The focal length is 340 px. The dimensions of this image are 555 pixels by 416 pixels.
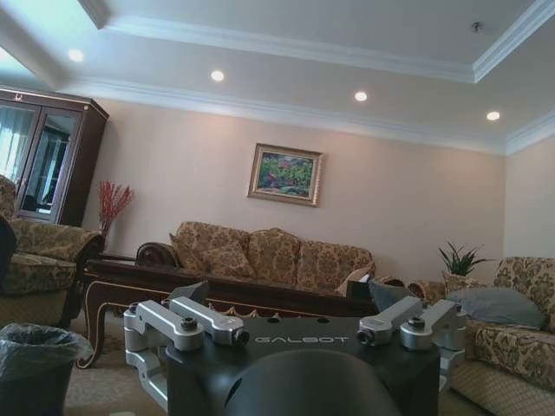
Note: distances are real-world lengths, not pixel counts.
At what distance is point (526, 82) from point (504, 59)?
1.475ft

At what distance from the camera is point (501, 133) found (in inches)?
151.49

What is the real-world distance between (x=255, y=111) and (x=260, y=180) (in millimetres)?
840

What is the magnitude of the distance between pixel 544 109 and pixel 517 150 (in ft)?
1.956

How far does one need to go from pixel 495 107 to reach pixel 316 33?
197.6cm

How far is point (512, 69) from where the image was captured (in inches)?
109.40

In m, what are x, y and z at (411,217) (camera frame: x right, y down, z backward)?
(1.554, 0.071, -3.788)

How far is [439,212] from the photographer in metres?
3.802

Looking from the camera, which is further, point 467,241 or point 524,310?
point 467,241

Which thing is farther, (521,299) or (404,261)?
(404,261)

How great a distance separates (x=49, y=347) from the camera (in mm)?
1023

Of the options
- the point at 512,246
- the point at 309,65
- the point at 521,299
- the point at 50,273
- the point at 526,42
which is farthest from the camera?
the point at 512,246

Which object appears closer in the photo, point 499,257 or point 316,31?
point 316,31

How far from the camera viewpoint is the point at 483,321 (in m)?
1.963

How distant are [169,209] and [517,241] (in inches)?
148.48

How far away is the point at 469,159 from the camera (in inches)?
154.63

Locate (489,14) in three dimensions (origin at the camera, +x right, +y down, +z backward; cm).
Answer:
(156.5, -142.3, -241.9)

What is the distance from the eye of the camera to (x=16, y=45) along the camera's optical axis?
334.7 cm

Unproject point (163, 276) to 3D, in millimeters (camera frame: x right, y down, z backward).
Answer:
(-524, 313, -1621)

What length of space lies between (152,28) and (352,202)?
2641 millimetres

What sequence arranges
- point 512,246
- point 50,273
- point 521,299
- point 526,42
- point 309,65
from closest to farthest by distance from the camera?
1. point 50,273
2. point 521,299
3. point 526,42
4. point 309,65
5. point 512,246

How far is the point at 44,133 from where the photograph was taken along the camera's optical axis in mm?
3506

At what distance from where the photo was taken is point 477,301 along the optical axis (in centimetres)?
205.6
